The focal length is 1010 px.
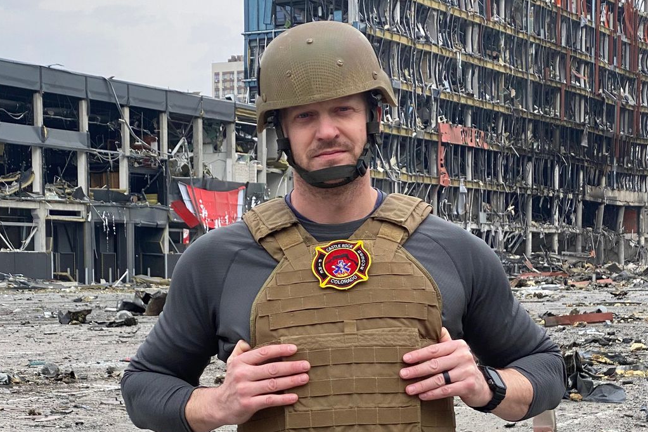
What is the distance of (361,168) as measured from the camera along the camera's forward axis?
2595 millimetres

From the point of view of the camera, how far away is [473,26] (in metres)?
70.9

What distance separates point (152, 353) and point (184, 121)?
168 ft

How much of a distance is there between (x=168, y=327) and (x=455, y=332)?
29.0 inches

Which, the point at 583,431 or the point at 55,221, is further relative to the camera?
the point at 55,221

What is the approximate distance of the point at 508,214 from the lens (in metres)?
73.0

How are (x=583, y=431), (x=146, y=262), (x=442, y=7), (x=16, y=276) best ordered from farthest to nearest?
(x=442, y=7) → (x=146, y=262) → (x=16, y=276) → (x=583, y=431)

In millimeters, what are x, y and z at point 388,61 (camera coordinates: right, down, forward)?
(3973, -9458, 61767)

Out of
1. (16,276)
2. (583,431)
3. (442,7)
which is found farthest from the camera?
(442,7)

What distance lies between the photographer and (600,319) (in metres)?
17.3

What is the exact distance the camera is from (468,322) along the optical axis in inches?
104

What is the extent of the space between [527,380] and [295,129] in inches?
34.8

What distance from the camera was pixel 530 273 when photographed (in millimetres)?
50113

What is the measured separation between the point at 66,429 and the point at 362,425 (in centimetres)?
580

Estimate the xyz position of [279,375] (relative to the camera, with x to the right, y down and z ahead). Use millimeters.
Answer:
(-105, 375, 2383)

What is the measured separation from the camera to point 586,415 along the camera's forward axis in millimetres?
8261

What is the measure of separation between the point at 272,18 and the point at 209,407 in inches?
2469

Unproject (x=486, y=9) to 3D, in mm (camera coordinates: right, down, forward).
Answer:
(11552, -14638, 71829)

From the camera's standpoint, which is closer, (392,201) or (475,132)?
(392,201)

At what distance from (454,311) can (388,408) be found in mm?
308

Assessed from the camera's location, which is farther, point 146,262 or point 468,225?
point 468,225

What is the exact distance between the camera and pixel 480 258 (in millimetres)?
2594

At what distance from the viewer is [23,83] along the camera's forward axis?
139 ft
